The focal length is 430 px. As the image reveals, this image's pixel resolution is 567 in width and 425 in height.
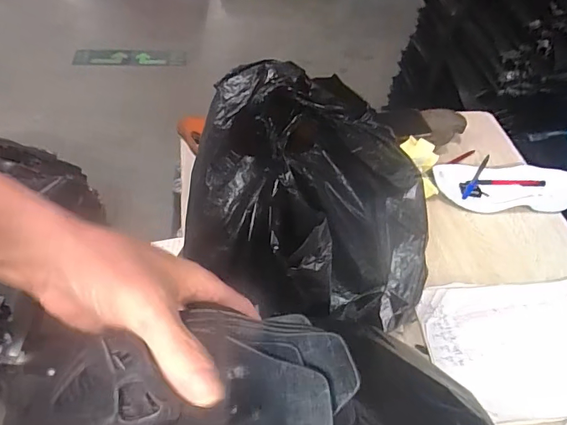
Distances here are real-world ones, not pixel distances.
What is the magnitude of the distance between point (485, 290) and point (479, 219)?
15.0 centimetres

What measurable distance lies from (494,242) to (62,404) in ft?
2.31

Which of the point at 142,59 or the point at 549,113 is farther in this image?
the point at 142,59

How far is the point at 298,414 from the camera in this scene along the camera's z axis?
225 millimetres

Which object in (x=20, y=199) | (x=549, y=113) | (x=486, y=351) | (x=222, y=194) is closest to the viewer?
(x=20, y=199)

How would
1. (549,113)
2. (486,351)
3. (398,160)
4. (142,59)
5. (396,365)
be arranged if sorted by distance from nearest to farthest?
(396,365)
(398,160)
(486,351)
(549,113)
(142,59)

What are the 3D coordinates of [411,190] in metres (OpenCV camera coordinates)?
(0.165, -0.028, 0.562)

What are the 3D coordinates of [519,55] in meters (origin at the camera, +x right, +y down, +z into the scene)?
(0.535, -0.357, 0.990)

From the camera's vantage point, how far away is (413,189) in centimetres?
56.4

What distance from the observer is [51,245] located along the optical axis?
0.23m

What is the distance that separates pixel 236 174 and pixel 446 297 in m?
0.42

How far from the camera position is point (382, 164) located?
50.2cm

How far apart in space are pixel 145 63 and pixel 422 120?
5.974ft

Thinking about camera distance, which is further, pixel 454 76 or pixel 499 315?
pixel 454 76

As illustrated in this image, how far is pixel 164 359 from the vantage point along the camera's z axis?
0.681 ft

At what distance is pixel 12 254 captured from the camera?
243 mm

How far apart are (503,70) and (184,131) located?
0.76m

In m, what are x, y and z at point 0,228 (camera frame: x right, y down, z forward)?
(-0.159, 0.009, 0.243)

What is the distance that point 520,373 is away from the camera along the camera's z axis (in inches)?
23.70

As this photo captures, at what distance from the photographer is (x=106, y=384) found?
233 mm

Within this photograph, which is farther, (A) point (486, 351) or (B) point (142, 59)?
(B) point (142, 59)

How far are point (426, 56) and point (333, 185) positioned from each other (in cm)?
110.2

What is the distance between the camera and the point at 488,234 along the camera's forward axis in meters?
0.76
